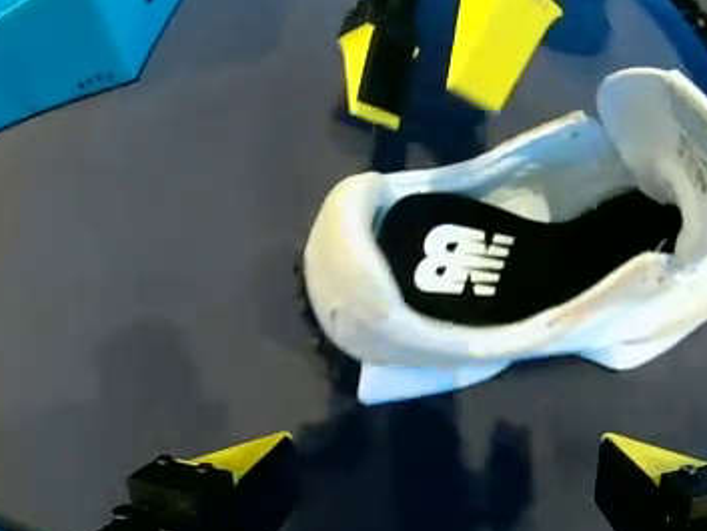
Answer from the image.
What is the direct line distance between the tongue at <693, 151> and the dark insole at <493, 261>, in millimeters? 100 mm.
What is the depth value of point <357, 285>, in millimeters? 138 mm.
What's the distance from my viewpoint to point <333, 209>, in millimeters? 140 mm.
